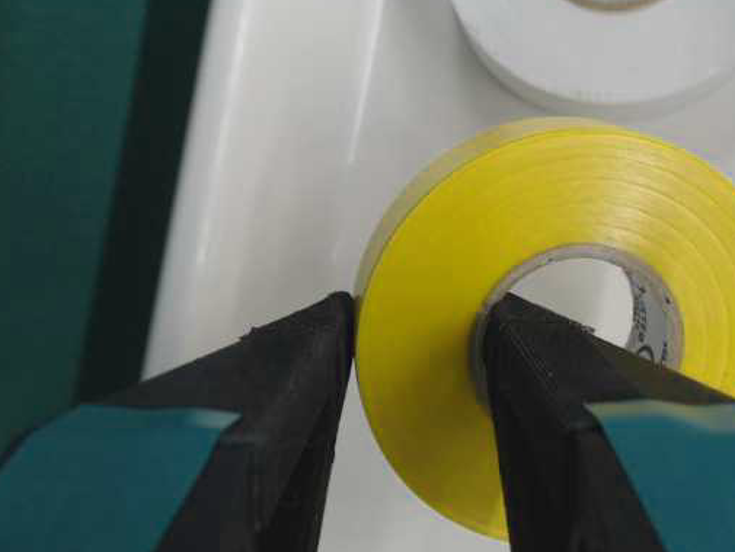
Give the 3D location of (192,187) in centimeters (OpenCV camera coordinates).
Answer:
(-3.7, -1.9, 19.7)

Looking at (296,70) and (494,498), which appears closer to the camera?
(494,498)

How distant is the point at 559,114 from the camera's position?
214 mm

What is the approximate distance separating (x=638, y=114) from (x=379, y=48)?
64mm

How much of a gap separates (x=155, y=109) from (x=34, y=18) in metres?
0.042

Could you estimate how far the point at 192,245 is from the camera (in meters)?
0.196

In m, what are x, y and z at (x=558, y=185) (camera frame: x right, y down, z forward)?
(0.026, -0.013, 0.128)

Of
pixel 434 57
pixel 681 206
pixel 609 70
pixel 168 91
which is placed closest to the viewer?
pixel 681 206

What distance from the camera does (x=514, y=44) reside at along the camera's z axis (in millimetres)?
203

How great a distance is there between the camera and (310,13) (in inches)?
8.38

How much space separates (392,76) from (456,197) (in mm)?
102

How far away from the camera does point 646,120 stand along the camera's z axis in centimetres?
20.9

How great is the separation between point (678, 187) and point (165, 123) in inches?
5.97

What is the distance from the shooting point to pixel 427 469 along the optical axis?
0.138 metres

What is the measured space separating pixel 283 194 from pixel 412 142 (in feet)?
0.111

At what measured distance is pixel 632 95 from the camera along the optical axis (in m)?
0.198

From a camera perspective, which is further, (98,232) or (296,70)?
(98,232)

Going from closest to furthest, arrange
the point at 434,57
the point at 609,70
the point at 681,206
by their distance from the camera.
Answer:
the point at 681,206 < the point at 609,70 < the point at 434,57

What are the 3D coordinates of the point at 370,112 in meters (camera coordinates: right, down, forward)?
(0.001, -0.039, 0.224)

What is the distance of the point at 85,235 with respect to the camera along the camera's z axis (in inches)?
9.63

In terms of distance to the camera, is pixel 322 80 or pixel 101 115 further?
pixel 101 115

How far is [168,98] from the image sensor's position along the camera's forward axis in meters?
0.242

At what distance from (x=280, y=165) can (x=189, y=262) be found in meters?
0.033
